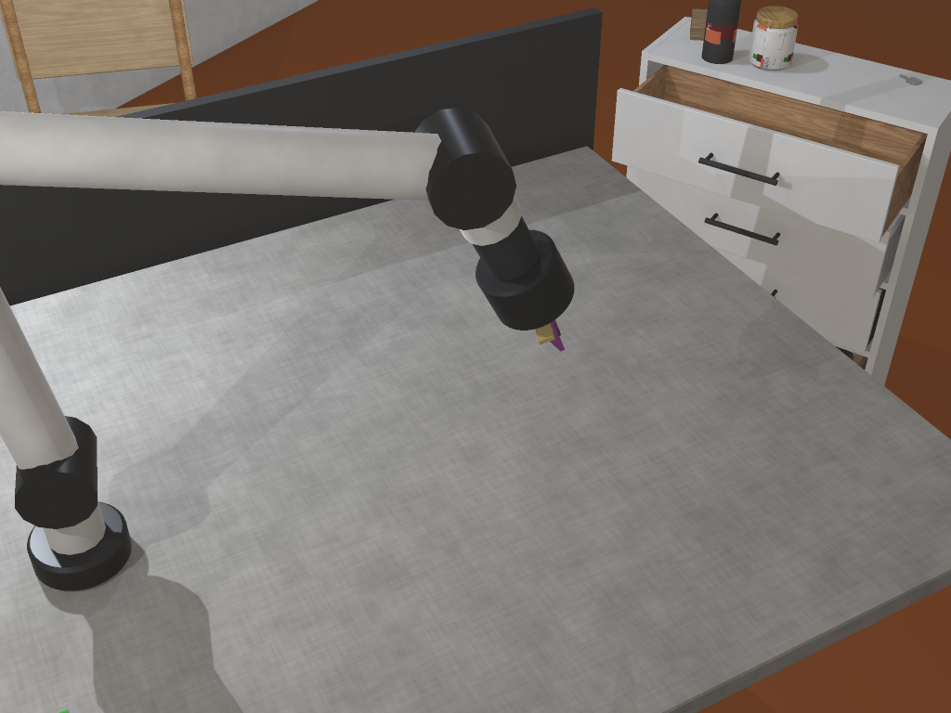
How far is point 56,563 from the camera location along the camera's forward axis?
1190 mm

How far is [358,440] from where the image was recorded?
4.525 ft

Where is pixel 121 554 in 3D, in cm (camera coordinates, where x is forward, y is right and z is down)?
(121.7, -36.1, 20.2)

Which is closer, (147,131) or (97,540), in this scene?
(147,131)

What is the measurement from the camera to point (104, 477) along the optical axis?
133.3 centimetres

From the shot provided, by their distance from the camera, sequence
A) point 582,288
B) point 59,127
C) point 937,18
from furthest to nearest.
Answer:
point 937,18 > point 582,288 > point 59,127

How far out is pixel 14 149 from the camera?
921mm

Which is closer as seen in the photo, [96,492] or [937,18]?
[96,492]

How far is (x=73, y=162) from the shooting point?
935 mm

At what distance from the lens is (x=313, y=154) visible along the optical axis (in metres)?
0.980

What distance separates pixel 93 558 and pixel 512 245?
0.526 metres

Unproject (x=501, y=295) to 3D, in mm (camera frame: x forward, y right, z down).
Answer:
(1114, 25, -57)

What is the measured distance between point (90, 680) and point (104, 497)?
24.4cm

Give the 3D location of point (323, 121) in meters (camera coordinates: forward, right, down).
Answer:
(1.653, -0.210, -0.326)

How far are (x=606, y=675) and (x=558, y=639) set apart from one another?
2.38 inches

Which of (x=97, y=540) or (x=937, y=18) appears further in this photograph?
(x=937, y=18)

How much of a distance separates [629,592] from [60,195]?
0.879 metres

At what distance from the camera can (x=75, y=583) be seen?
119.6cm

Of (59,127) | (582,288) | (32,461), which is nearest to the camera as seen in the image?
(59,127)

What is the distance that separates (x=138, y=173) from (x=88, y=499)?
0.357 m

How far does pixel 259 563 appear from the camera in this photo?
1235mm

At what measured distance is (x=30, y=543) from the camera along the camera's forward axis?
3.971ft

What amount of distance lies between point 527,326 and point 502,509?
0.247 m
